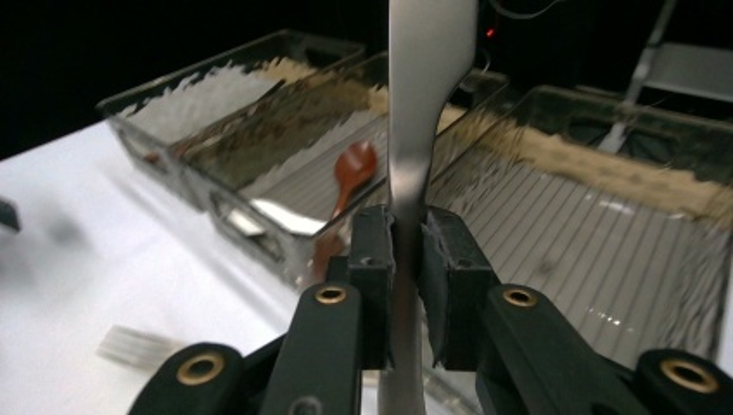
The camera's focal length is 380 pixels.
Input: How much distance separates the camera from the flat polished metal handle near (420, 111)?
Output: approximately 93 millimeters
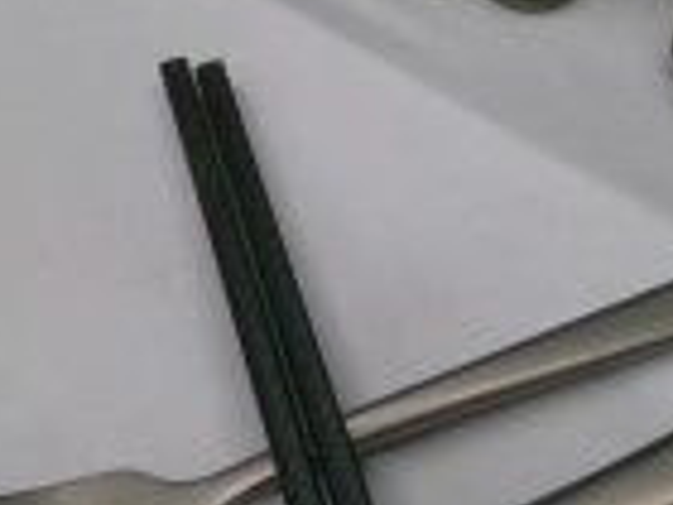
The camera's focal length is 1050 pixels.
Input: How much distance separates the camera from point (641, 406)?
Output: approximately 162 millimeters
